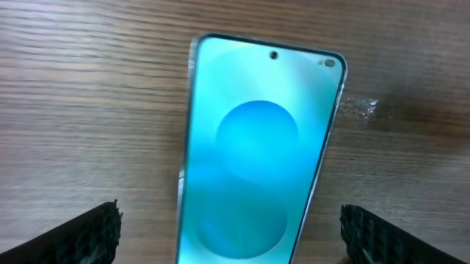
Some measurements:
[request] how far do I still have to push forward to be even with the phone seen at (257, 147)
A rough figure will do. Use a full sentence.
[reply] The forward distance from the fingertips along the gripper's axis to the phone seen at (257, 147) is 3 centimetres.
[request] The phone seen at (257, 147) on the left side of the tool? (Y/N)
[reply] N
